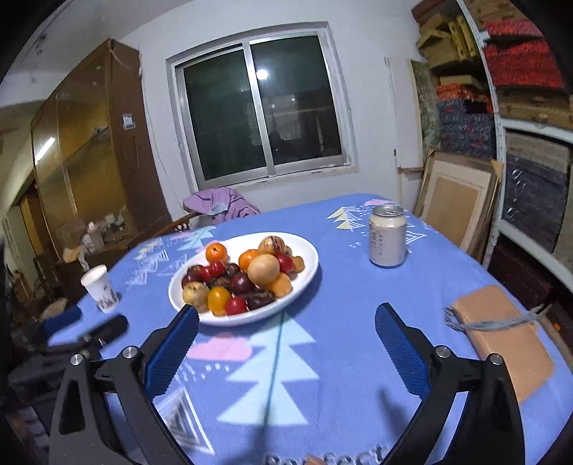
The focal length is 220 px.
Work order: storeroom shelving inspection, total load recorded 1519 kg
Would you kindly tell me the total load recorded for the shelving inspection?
The total load recorded is 1519 kg.
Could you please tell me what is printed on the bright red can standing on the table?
The can on the table is actually silver-grey, not bright red.
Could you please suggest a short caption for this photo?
Fruit dish on a table
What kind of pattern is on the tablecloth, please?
White tree shapes on blue
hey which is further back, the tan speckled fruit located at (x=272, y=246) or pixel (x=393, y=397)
the tan speckled fruit located at (x=272, y=246)
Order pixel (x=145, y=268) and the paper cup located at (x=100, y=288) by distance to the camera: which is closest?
the paper cup located at (x=100, y=288)
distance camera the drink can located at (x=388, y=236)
approximately 31.0 cm
